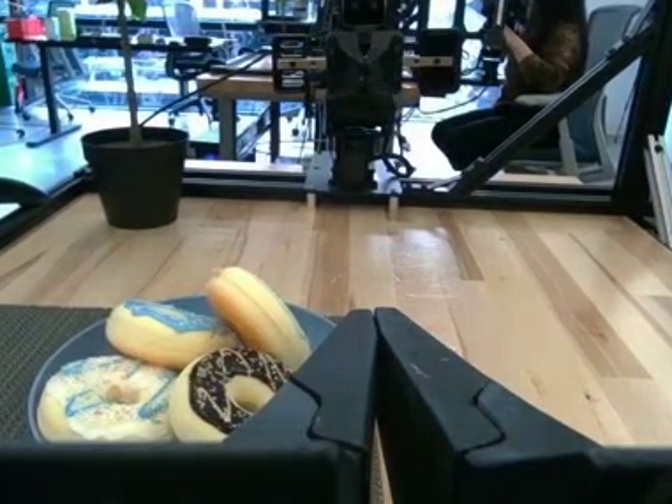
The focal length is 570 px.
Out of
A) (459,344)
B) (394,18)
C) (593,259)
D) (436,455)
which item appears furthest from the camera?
(593,259)

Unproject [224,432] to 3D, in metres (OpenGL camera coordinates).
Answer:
(-0.054, -0.087, -0.275)

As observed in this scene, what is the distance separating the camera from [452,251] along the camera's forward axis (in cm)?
61.8

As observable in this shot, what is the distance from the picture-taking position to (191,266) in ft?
1.834

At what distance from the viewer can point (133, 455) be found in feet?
0.113

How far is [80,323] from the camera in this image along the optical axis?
17.73 inches

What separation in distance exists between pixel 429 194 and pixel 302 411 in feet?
2.318

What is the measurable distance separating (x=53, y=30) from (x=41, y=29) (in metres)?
0.087

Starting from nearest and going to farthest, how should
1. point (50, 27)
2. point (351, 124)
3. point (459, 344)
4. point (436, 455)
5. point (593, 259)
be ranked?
point (436, 455), point (459, 344), point (593, 259), point (351, 124), point (50, 27)

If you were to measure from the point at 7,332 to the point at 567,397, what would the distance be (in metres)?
0.414

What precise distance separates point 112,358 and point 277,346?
9.9 cm

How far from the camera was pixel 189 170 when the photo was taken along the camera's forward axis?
81.9 centimetres

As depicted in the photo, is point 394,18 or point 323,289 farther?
point 394,18

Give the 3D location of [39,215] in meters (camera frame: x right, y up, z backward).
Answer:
(-0.345, 0.042, -0.654)

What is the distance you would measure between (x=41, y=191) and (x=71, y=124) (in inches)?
160.90

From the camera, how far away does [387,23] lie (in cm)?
56.3

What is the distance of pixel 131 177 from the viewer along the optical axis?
0.623 metres

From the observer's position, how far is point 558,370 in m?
0.420

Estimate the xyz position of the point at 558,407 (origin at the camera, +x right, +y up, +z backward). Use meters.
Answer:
(0.147, -0.103, -0.381)

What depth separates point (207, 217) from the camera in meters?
0.690

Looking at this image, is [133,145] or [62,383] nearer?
[62,383]

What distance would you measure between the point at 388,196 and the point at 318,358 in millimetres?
672

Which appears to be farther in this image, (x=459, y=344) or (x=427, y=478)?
(x=459, y=344)
